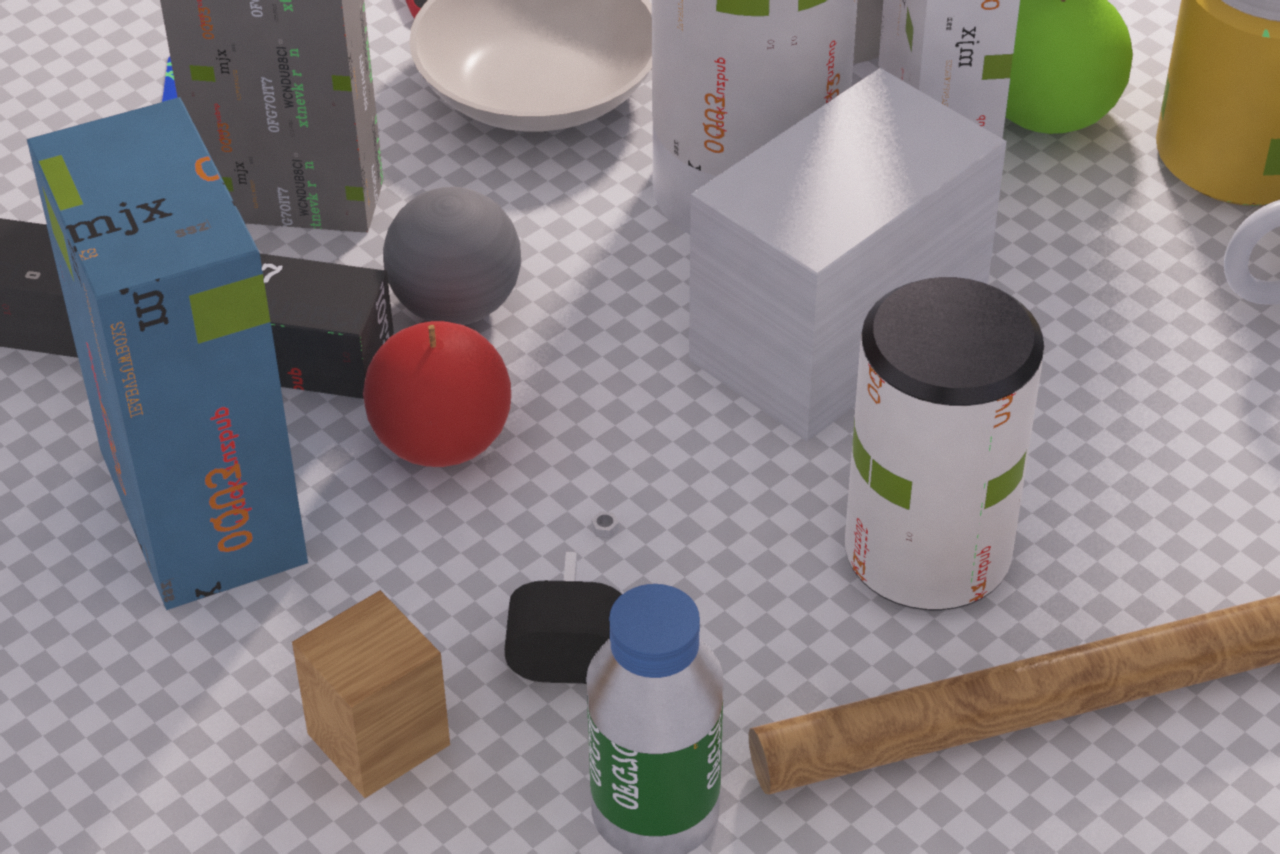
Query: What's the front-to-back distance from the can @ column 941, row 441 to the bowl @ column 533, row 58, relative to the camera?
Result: 308 millimeters
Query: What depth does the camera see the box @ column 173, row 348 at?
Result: 877 millimeters
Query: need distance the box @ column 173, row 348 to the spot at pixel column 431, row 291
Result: 184 millimeters
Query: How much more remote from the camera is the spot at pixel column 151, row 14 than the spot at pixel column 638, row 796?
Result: 374 millimeters
